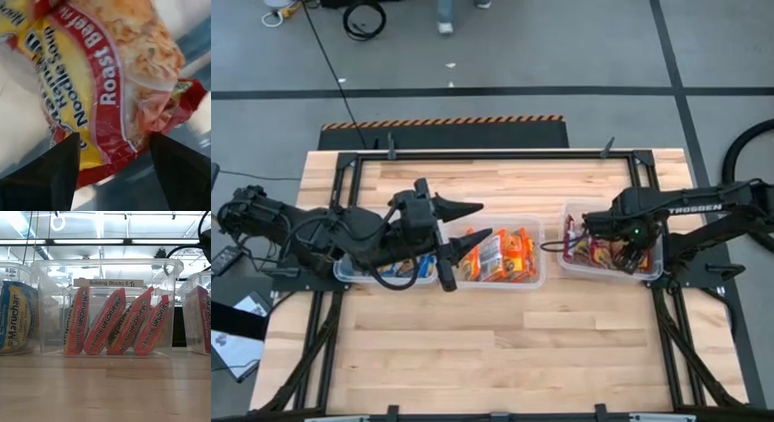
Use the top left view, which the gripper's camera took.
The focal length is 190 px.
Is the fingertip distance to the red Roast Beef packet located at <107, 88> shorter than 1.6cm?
nope
